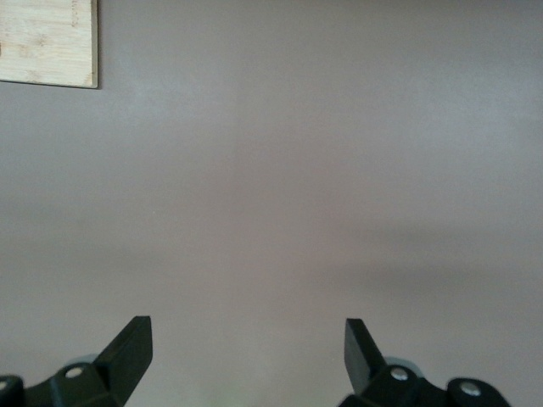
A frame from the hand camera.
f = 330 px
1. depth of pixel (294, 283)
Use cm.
59.4 cm
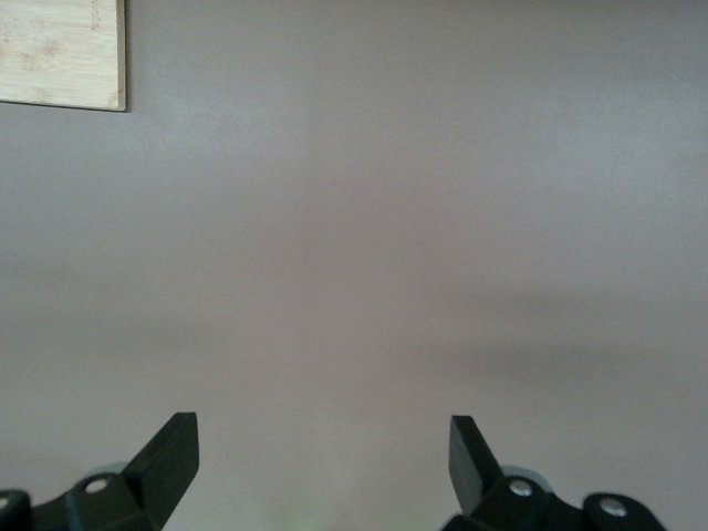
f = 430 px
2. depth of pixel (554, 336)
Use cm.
57.5 cm
